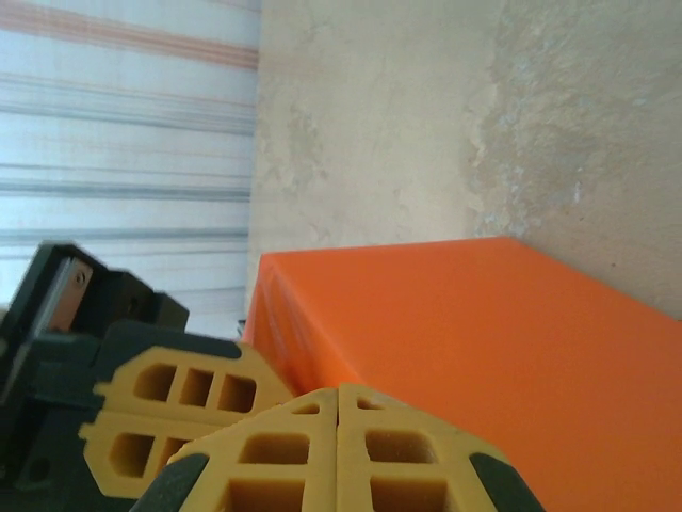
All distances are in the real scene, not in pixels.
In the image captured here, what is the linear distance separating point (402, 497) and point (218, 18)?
0.72 metres

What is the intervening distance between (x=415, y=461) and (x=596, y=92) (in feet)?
0.66

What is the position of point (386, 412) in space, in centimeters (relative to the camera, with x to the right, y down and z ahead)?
(0.9, 2.9, 7.8)

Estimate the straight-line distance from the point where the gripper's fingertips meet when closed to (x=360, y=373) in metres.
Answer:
0.03

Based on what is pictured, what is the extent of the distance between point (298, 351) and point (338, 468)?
87mm

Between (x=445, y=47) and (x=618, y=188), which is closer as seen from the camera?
(x=618, y=188)

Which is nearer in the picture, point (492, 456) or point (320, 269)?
point (492, 456)

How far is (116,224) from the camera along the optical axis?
669mm

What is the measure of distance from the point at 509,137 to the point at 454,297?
0.411 feet

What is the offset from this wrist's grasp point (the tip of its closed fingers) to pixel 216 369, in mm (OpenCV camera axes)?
(-37, 1, 31)

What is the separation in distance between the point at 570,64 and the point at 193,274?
2.210 feet

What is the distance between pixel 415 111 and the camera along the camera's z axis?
12.52 inches

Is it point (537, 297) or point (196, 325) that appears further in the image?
point (196, 325)

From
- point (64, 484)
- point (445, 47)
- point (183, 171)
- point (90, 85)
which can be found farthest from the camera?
point (183, 171)

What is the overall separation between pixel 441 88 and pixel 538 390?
0.755ft

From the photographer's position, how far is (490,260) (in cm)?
20.9

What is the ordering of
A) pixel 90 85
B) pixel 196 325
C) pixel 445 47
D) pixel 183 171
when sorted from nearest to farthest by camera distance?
pixel 445 47 < pixel 90 85 < pixel 183 171 < pixel 196 325

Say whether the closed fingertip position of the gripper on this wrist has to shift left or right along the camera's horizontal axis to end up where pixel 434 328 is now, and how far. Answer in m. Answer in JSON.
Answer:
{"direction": "right", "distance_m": 0.032}

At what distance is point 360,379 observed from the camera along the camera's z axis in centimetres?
11.6

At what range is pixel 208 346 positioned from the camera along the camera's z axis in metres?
0.13

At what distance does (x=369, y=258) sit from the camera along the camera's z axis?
0.612 feet

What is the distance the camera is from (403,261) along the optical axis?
19.1 centimetres

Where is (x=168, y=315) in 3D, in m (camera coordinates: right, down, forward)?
(-0.072, 0.026, 0.178)

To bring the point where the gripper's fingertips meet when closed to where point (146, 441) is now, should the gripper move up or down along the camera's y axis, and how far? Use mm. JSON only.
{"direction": "down", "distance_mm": 18}

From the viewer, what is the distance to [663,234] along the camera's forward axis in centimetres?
17.6

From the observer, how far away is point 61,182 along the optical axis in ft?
2.02

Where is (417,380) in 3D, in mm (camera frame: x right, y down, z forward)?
(22, 36, 120)
